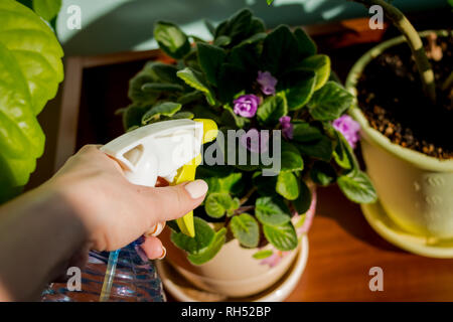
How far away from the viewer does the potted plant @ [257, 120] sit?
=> The potted plant @ [257, 120] appears at a camera distance of 62.7 centimeters.
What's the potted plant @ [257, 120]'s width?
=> From the image, the width of the potted plant @ [257, 120] is estimated at 27.1 centimeters.
